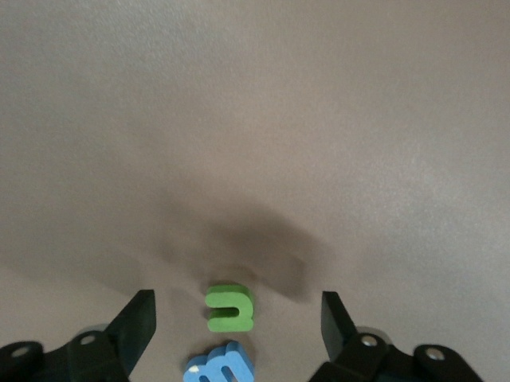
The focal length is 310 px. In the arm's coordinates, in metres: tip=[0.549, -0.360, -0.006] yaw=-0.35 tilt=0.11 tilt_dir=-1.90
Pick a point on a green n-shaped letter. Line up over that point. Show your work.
Green n-shaped letter: at (230, 307)
Going straight down, the gripper lands at: (238, 311)
Gap right in the picture ≈ -0.004 m
Gap up in the picture ≈ 0.001 m
Picture right, in the arm's axes = (cos(yaw), sin(yaw)) = (cos(-0.35), sin(-0.35)) = (0.939, -0.343)
Picture up, in the arm's axes = (-sin(yaw), cos(yaw)) = (0.343, 0.939)
Move = gap right × picture right + gap up × picture up = -0.004 × (0.939, -0.343) + 0.001 × (0.343, 0.939) = (-0.003, 0.002) m
Target = tip + move = (0.549, -0.360) + (-0.003, 0.002) = (0.546, -0.358) m
Distance to move = √((-0.003)² + 0.002²) = 0.004 m
Already lined up (within 0.02 m)? 0.004 < 0.02, so yes
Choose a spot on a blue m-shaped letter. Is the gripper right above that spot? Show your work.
Blue m-shaped letter: at (219, 368)
Going straight down, the gripper lands at: (238, 311)
Gap right in the picture ≈ -0.012 m
Gap up in the picture ≈ -0.032 m
Picture right, in the arm's axes = (cos(yaw), sin(yaw)) = (cos(-0.35), sin(-0.35)) = (0.939, -0.343)
Picture up, in the arm's axes = (-sin(yaw), cos(yaw)) = (0.343, 0.939)
Move = gap right × picture right + gap up × picture up = -0.012 × (0.939, -0.343) + (-0.032) × (0.343, 0.939) = (-0.022, -0.026) m
Target = tip + move = (0.549, -0.360) + (-0.022, -0.026) = (0.527, -0.386) m
Distance to move = √((-0.022)² + (-0.026)²) = 0.034 m
Lined up (within 0.02 m)? 0.034 ≥ 0.02, so no
